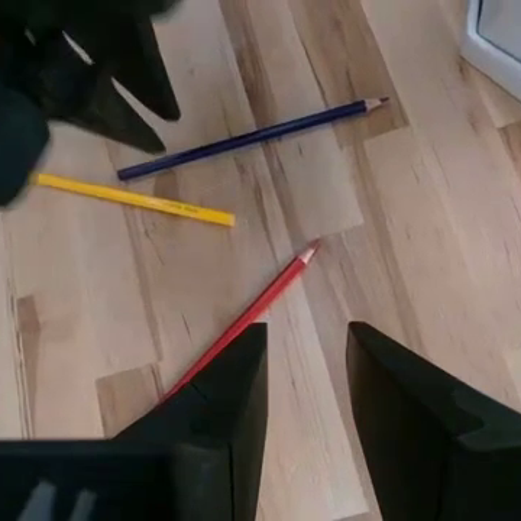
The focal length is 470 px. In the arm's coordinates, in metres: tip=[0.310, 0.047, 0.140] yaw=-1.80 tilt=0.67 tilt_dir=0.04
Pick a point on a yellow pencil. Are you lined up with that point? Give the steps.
Yellow pencil: pixel (212, 216)
Going straight down, the gripper lands at: (345, 373)
Offset right in the picture: about -0.075 m
Offset up in the picture: about 0.091 m
Picture right, in the arm's axes = (cos(yaw), sin(yaw)) = (cos(-1.80), sin(-1.80)) = (-0.227, -0.974)
Picture up, in the arm's axes = (-sin(yaw), cos(yaw)) = (0.974, -0.227)
Move = offset right * picture right + offset up * picture up = -0.075 * (-0.227, -0.974) + 0.091 * (0.974, -0.227) = (0.106, 0.052) m
Target = tip + move = (0.310, 0.047) + (0.106, 0.052) = (0.416, 0.099) m
Length of the move = sqrt(0.106^2 + 0.052^2) = 0.118 m
Lined up (within 0.02 m)? 0.118 >= 0.02, so no
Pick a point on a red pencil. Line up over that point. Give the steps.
Red pencil: pixel (290, 274)
Going straight down, the gripper lands at: (345, 373)
Offset right in the picture: about -0.029 m
Offset up in the picture: about 0.054 m
Picture right, in the arm's axes = (cos(yaw), sin(yaw)) = (cos(-1.80), sin(-1.80)) = (-0.227, -0.974)
Picture up, in the arm's axes = (-sin(yaw), cos(yaw)) = (0.974, -0.227)
Move = offset right * picture right + offset up * picture up = -0.029 * (-0.227, -0.974) + 0.054 * (0.974, -0.227) = (0.059, 0.016) m
Target = tip + move = (0.310, 0.047) + (0.059, 0.016) = (0.369, 0.063) m
Length of the move = sqrt(0.059^2 + 0.016^2) = 0.061 m
Lined up already (within 0.02 m)? 0.061 >= 0.02, so no
